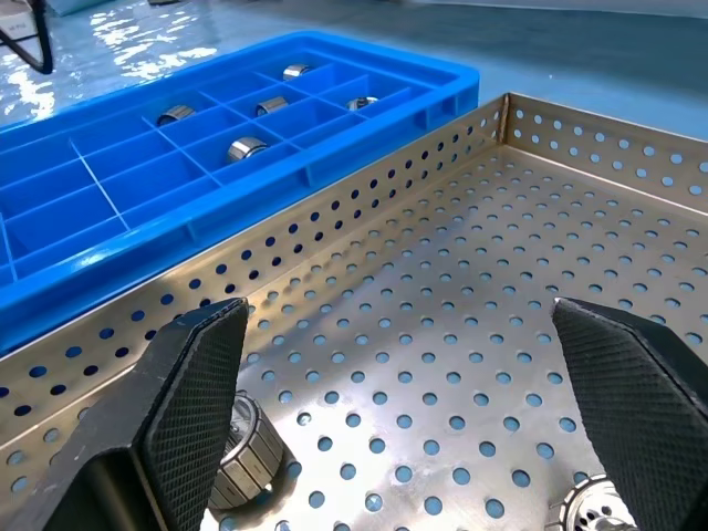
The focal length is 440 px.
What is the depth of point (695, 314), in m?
0.202
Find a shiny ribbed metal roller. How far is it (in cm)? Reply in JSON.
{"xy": [251, 459], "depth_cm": 15.1}
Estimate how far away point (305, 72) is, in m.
0.443
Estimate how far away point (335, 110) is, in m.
0.354
